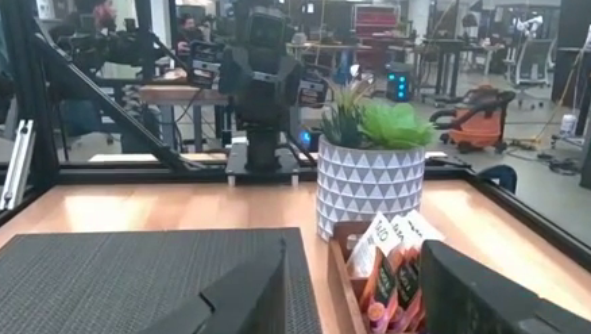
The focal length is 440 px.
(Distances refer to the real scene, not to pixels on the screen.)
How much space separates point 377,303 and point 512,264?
9.66 inches

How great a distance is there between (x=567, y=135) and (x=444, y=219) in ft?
12.470

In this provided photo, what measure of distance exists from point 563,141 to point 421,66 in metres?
1.448

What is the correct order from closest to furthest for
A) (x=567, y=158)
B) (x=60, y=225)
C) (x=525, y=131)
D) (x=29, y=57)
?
(x=60, y=225) → (x=29, y=57) → (x=567, y=158) → (x=525, y=131)

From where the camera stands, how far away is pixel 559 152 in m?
3.610

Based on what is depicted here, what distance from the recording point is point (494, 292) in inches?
2.96

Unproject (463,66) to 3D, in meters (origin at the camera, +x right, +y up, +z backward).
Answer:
(1.667, 0.985, -4.383)

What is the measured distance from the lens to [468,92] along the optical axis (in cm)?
402.1

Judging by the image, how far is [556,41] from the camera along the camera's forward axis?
4087mm

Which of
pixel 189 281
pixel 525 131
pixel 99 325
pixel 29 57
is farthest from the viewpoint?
pixel 525 131

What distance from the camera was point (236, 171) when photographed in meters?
0.739

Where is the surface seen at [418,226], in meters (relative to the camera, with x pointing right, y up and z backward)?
(0.116, -0.056, -0.407)

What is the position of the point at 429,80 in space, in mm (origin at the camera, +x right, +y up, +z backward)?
(1328, 848, -4375)

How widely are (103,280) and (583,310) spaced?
0.478 m

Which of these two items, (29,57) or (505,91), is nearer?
(29,57)

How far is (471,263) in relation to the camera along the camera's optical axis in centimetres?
8.9

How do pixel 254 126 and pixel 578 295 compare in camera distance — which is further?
pixel 254 126

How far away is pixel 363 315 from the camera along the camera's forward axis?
34.4 centimetres

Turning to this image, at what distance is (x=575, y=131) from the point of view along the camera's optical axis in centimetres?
372.8

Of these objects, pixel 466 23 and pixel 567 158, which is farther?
pixel 466 23

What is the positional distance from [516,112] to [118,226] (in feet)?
14.556

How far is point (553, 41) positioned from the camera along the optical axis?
13.971 ft

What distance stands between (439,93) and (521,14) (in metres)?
1.070
